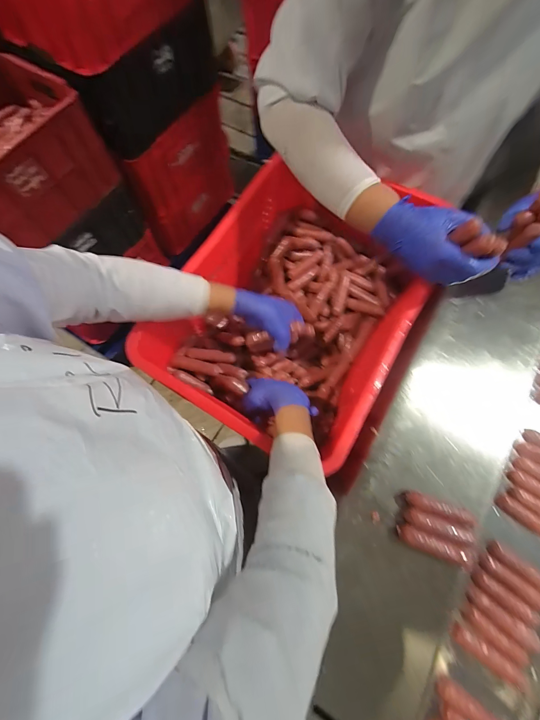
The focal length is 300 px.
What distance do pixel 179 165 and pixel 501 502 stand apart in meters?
1.588

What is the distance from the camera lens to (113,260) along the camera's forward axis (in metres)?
0.383

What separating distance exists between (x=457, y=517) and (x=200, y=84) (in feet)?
4.602

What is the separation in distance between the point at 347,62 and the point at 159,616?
580mm

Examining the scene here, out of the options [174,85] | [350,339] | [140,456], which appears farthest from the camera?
[174,85]

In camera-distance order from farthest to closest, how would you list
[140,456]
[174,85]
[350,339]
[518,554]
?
[174,85], [350,339], [518,554], [140,456]

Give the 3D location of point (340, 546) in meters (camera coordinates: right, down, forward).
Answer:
(0.093, 0.247, 0.401)

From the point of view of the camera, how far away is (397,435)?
43.9 centimetres

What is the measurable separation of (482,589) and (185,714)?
431 millimetres

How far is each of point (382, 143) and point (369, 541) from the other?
59.6cm

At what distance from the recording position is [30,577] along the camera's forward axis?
0.379 ft

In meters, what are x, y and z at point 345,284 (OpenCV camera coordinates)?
(0.161, -0.161, 0.641)

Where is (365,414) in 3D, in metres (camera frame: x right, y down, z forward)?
(0.131, 0.074, 0.414)

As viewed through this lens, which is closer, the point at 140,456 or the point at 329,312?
the point at 140,456

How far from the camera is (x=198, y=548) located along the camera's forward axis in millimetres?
201

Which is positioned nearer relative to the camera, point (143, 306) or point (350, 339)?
point (143, 306)

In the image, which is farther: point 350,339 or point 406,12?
point 350,339

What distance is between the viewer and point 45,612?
115 millimetres

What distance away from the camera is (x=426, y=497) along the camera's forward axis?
0.391 meters

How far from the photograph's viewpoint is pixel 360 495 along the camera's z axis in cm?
41.4

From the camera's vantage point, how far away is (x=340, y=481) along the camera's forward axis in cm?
42.9

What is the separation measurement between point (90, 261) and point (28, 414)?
0.283m

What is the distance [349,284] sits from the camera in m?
0.642
